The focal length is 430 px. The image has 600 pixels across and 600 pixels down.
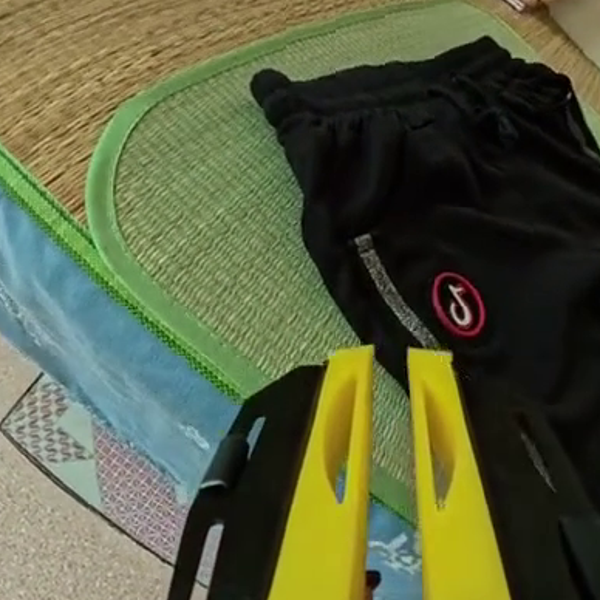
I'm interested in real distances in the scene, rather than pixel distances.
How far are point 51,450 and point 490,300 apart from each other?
35.15 inches

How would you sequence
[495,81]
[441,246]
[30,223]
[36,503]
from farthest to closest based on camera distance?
1. [36,503]
2. [495,81]
3. [441,246]
4. [30,223]

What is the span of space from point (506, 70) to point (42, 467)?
3.528ft

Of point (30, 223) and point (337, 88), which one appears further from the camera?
point (337, 88)

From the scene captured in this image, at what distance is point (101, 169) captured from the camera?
0.28 m

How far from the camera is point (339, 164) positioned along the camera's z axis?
0.33m

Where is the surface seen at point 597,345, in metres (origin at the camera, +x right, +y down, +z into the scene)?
(0.302, 0.038, 0.375)

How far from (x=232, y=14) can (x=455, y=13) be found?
16.82 inches

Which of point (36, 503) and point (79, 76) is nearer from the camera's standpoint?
point (79, 76)

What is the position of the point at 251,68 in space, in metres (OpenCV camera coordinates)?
(-0.051, -0.209, 0.375)

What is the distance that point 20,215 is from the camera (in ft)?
0.84

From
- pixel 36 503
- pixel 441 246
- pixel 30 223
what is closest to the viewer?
pixel 30 223

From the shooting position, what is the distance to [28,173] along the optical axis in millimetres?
260

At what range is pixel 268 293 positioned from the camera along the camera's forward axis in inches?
11.38

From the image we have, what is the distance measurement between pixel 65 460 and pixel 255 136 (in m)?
0.80

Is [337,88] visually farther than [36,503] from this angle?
No

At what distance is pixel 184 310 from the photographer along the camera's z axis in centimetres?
26.5

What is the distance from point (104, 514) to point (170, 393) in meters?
0.72

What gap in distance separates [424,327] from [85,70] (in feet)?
1.10

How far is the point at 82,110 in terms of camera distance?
29.6 cm

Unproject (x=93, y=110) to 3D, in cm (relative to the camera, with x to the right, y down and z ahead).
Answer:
(-15.6, -14.2, 29.9)

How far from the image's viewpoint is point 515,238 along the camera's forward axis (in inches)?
14.98

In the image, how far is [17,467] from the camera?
30.84 inches
